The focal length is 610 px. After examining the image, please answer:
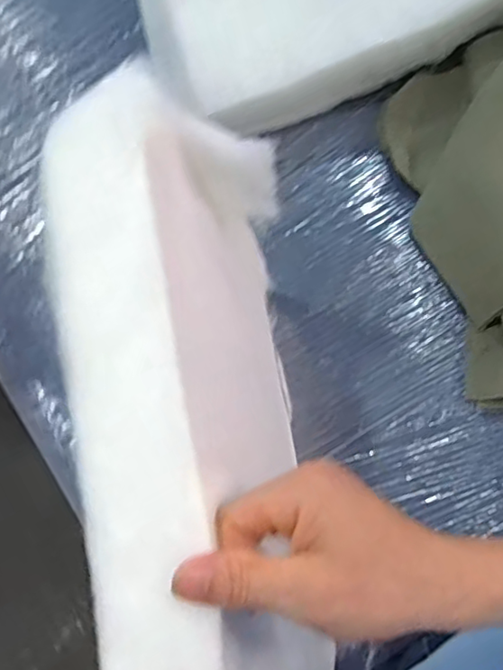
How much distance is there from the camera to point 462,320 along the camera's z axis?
0.736 m

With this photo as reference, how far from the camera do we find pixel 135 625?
294 millimetres

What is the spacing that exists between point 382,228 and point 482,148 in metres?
0.160

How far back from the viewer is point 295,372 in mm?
769

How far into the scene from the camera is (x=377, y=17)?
746 mm

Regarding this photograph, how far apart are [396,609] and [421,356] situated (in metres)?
0.504

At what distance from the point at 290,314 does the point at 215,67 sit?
13.11 inches

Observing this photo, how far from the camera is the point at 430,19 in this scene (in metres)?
0.750

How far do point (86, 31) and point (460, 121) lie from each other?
0.555 m

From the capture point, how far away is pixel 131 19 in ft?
3.030

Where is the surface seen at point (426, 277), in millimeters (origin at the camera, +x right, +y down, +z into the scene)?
(230, -74, 766)

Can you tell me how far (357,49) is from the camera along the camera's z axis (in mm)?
761

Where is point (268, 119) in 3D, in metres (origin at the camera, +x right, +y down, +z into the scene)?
(0.027, -0.281, 0.811)

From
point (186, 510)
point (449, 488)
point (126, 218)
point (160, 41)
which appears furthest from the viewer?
point (160, 41)

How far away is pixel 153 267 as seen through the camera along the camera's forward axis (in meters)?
0.329

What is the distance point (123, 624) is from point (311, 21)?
2.348 feet

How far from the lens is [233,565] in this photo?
0.286 meters

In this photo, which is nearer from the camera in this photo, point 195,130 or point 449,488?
point 195,130

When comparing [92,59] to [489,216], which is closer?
[489,216]

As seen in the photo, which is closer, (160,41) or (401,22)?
(401,22)

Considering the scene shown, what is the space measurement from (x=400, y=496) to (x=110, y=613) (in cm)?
48.4

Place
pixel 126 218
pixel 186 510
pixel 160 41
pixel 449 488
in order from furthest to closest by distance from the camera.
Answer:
pixel 160 41 > pixel 449 488 > pixel 126 218 > pixel 186 510

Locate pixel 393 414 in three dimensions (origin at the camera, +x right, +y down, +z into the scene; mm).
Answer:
(180, 100, 740)
